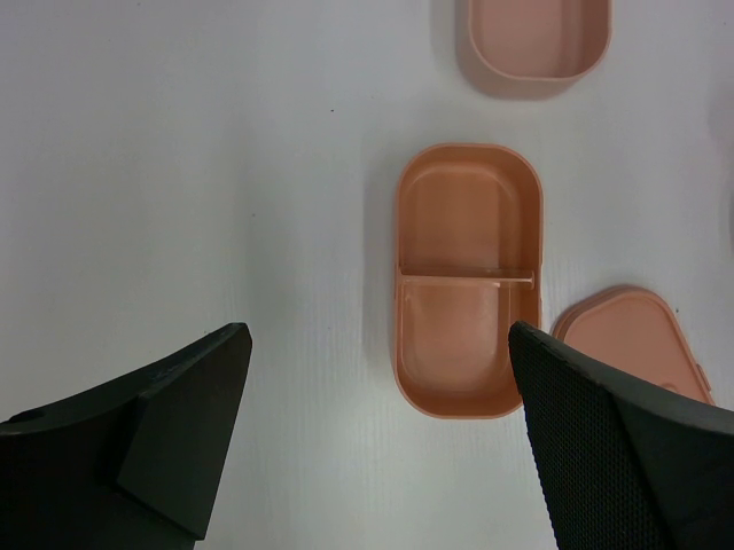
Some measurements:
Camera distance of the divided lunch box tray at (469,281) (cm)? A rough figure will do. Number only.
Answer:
33
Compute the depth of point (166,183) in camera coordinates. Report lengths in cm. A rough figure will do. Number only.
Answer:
34
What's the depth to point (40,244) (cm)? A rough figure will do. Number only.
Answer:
34
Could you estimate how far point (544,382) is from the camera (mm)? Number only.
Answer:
118
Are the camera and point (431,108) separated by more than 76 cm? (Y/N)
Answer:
N
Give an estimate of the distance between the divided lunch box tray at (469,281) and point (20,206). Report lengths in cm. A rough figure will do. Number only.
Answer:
34
